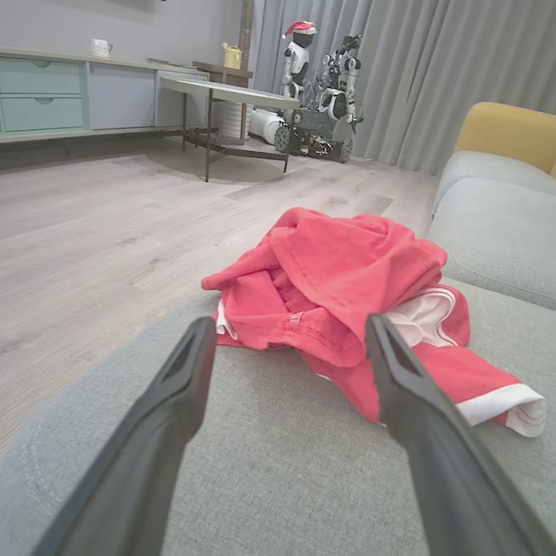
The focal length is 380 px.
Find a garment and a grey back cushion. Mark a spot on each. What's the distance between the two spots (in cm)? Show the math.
Garment: at (330, 271), depth ~ 30.3 cm
Grey back cushion: at (537, 248), depth ~ 72.6 cm
Difference across the image ~ 45.6 cm
Depth difference = 72.6 - 30.3 = 42.3 cm
Distance = sqrt(difference across the image**2 + depth difference**2) = sqrt(45.6**2 + 42.3**2) = 62.2 cm
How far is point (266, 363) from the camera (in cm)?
30.2
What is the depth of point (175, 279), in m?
1.135
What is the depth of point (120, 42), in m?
2.273
